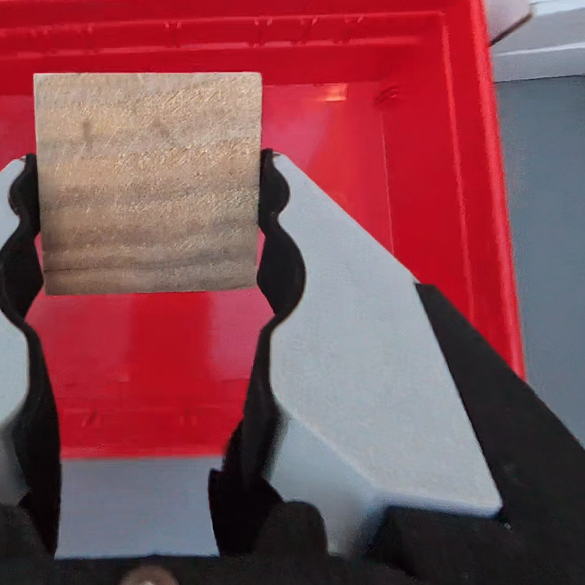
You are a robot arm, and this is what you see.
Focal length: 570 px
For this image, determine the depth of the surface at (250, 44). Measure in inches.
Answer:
Somewhere near 12 in.
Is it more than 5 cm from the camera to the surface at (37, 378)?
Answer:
yes
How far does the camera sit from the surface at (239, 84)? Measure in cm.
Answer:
Looks like 12 cm.
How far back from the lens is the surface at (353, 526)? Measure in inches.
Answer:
Roughly 3 in.
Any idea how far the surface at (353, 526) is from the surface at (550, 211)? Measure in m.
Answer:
It's about 0.36 m.
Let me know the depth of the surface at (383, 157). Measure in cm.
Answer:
That's 37 cm.
